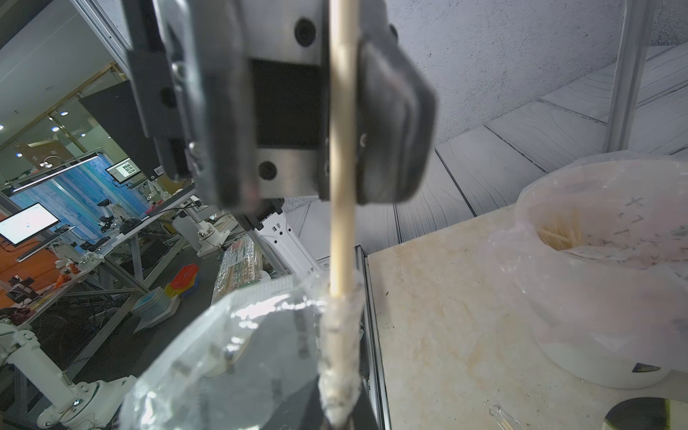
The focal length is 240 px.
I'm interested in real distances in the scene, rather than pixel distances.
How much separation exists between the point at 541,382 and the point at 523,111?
542 millimetres

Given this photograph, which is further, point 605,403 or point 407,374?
point 407,374

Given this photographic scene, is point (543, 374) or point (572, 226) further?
point (543, 374)

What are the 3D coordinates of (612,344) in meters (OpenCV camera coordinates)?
(0.285, 0.112, 0.251)

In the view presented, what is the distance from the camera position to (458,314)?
1.643ft

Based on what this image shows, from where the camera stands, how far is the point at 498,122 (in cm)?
59.5

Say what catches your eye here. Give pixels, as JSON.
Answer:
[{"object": "crumpled sleeve", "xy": [341, 335]}]

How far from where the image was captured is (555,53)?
0.516m

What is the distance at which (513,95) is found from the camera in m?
0.561

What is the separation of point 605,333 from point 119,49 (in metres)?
0.882

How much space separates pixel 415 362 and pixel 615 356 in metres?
0.286

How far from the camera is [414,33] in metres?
0.504

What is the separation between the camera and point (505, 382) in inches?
15.39

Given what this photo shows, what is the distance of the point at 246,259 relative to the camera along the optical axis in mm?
827

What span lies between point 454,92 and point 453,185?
22.3 centimetres

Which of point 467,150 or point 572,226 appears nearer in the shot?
point 572,226

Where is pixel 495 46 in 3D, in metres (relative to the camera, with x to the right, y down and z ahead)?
(0.330, -0.362, 0.512)

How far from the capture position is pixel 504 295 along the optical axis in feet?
1.079
